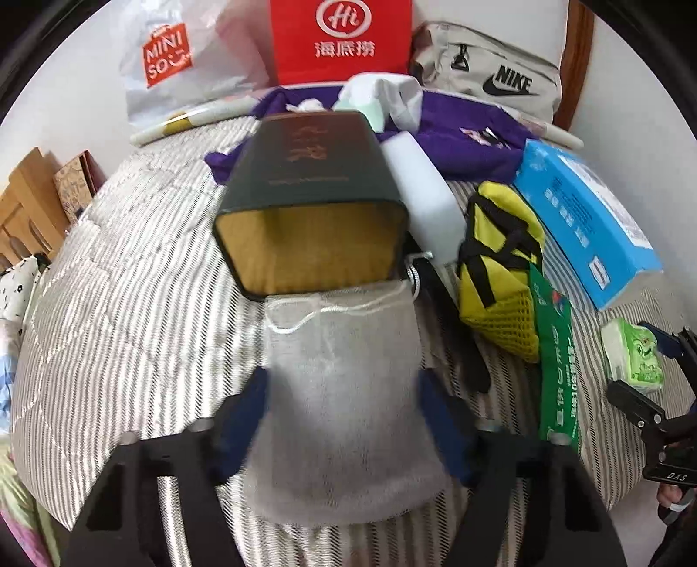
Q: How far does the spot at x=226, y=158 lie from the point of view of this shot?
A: About 17.9 cm
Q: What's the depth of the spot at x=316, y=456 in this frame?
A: About 10.1 cm
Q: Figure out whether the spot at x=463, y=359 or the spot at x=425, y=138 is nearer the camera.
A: The spot at x=463, y=359
